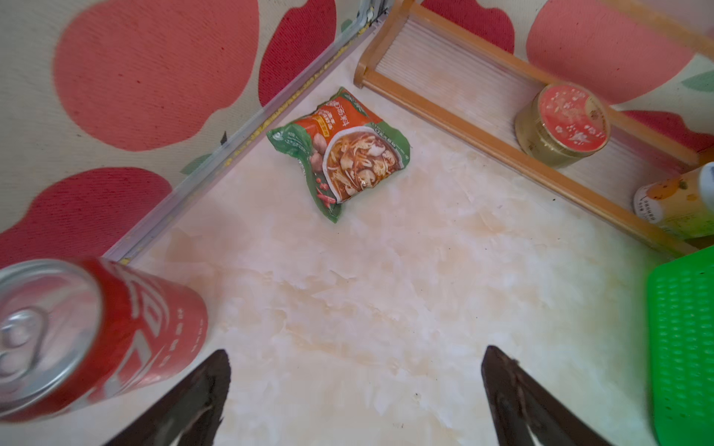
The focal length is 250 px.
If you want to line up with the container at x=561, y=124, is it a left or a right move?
Right
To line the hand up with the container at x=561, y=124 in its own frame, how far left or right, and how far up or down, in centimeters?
25.6 cm right, 4.7 cm up
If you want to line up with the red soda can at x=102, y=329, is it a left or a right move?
Left
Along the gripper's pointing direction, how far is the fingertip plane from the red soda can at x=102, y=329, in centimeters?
1.1 cm
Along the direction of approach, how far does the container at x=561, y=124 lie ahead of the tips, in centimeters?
25.9 cm
